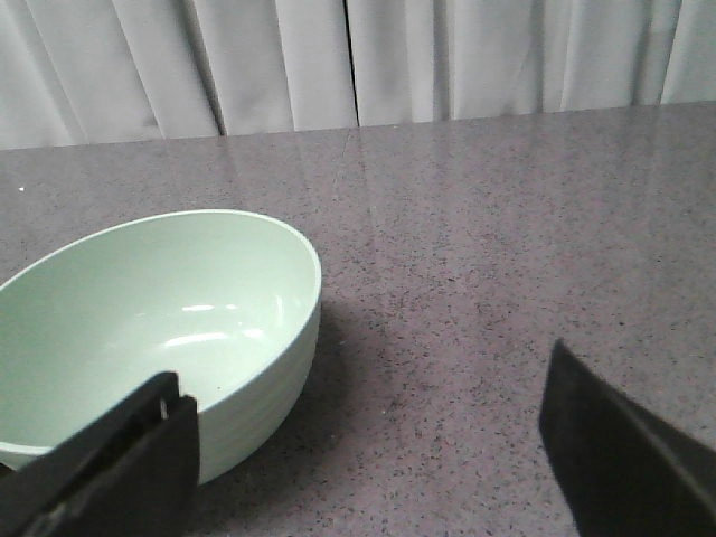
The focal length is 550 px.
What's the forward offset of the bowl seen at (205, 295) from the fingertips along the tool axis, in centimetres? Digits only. 27.2
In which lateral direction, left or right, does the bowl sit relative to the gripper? left
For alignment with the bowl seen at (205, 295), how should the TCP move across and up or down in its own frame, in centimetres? 11.5 to the left; 10.0 down
